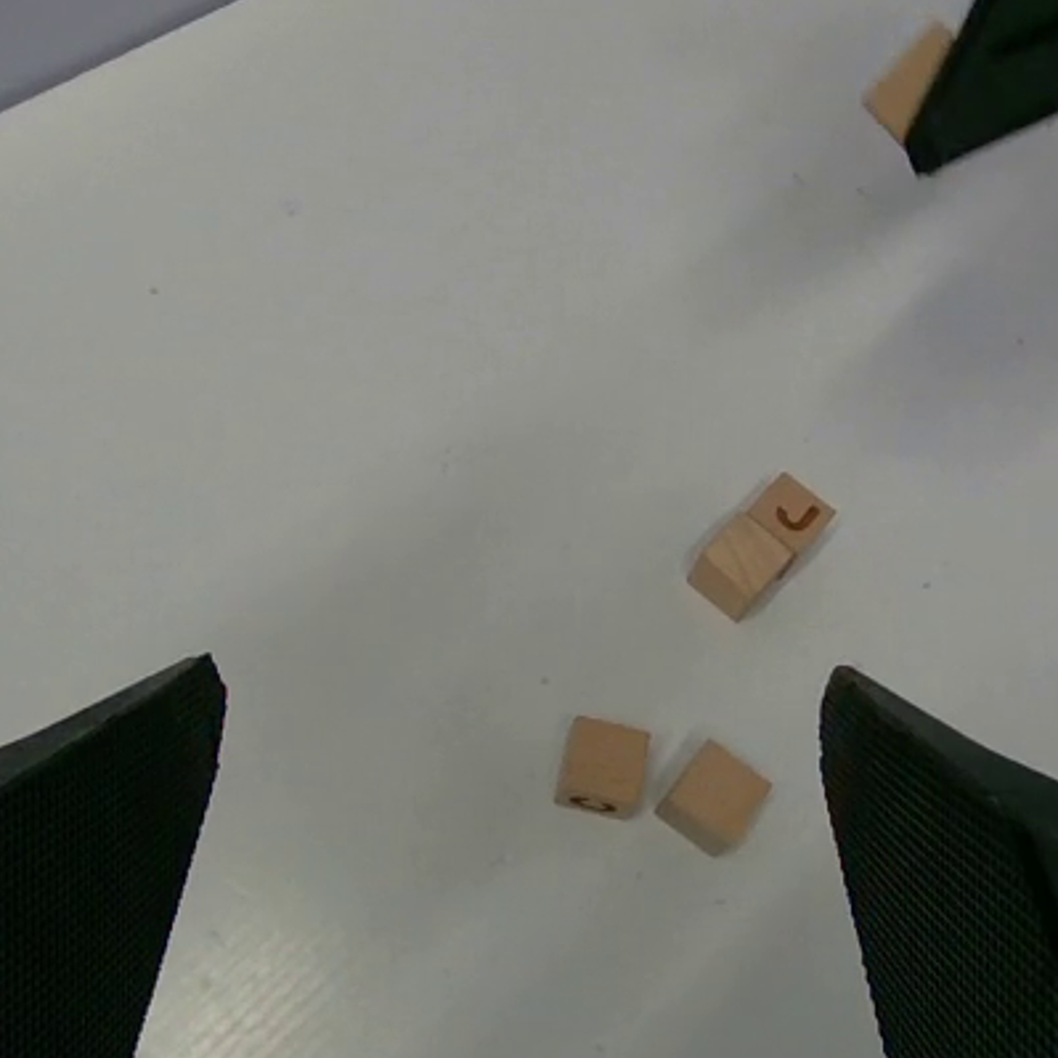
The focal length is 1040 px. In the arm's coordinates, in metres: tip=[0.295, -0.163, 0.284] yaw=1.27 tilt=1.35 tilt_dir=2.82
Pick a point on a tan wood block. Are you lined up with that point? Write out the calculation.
Tan wood block: at (786, 507)
Spot straight below the gripper: (470, 929)
Error right in the image ≈ 0.127 m
Error up in the image ≈ 0.174 m
Image right, in the arm's axes = (cos(yaw), sin(yaw)) = (cos(1.27), sin(1.27)) = (0.296, 0.955)
Image up, in the arm's axes = (-sin(yaw), cos(yaw)) = (-0.955, 0.296)
Move = error right × image right + error up × image up = 0.127 × (0.296, 0.955) + 0.174 × (-0.955, 0.296) = (-0.129, 0.173) m
Target = tip + move = (0.295, -0.163) + (-0.129, 0.173) = (0.166, 0.010) m
Distance to move = √((-0.129)² + 0.173²) = 0.216 m
Lined up (within 0.02 m)? 0.216 ≥ 0.02, so no
